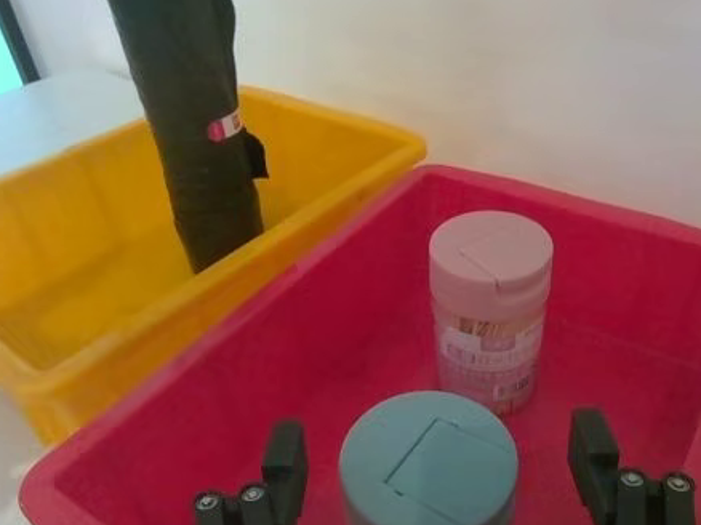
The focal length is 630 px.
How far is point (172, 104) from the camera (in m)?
0.304
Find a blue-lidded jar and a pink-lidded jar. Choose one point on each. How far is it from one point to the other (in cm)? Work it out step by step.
Blue-lidded jar: pixel (429, 476), depth ≈ 16.7 cm
Pink-lidded jar: pixel (492, 308), depth ≈ 23.8 cm
Offset in the image plane ≈ 5.0 cm
Depth offset = 23.8 - 16.7 = 7.1 cm
Total distance = sqrt(offset in the image plane^2 + depth offset^2) = sqrt(5.0^2 + 7.1^2) = 8.7 cm
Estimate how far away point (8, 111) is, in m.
0.578
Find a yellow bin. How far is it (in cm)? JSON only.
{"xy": [47, 258], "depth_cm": 36.4}
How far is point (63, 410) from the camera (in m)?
0.230
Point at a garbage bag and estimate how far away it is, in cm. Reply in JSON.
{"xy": [197, 114], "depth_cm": 30.8}
